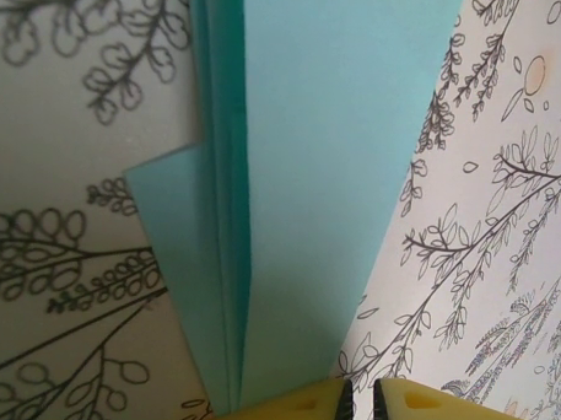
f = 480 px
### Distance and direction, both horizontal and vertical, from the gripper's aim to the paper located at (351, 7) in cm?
0 cm left, 7 cm up

